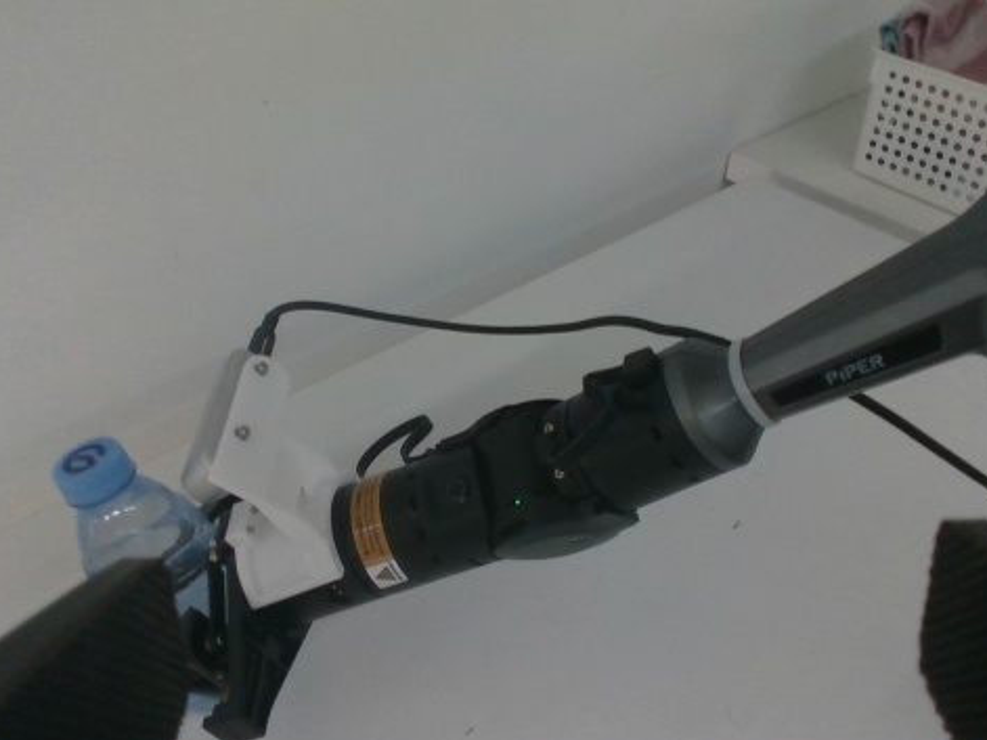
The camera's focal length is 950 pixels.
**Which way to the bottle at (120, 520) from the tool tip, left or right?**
Left

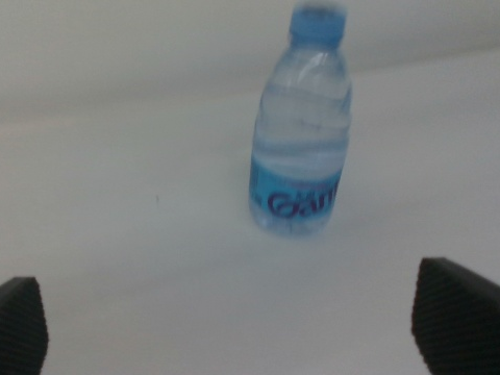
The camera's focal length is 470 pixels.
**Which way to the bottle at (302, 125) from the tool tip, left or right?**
Right

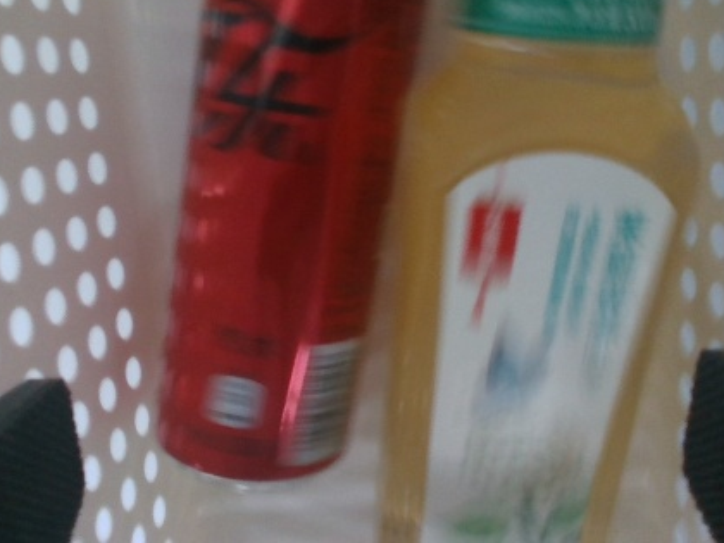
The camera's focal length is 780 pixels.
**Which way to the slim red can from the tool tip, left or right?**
Left

